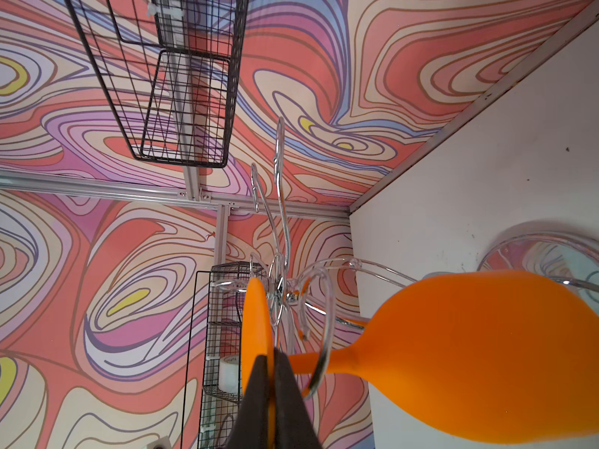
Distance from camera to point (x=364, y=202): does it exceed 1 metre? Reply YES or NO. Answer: NO
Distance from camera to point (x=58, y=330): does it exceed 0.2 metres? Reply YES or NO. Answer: YES
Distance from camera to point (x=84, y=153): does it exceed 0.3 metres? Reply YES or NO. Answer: YES
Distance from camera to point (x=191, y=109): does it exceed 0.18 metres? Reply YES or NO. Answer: YES
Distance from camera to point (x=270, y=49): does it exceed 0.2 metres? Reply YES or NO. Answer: YES
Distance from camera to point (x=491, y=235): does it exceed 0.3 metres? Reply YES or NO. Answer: YES
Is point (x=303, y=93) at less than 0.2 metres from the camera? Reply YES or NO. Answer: NO
